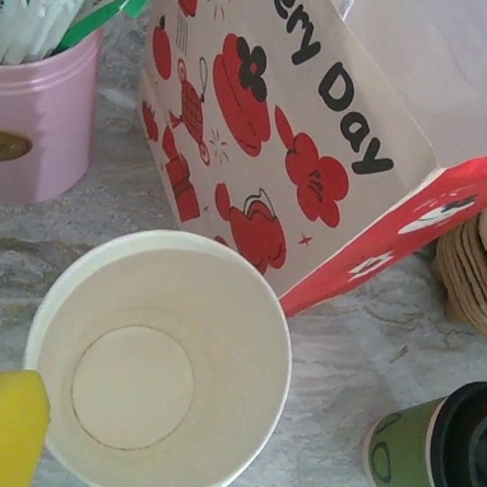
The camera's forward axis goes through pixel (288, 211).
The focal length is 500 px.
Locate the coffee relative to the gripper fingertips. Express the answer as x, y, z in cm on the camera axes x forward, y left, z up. (18.0, -9.7, -10.5)
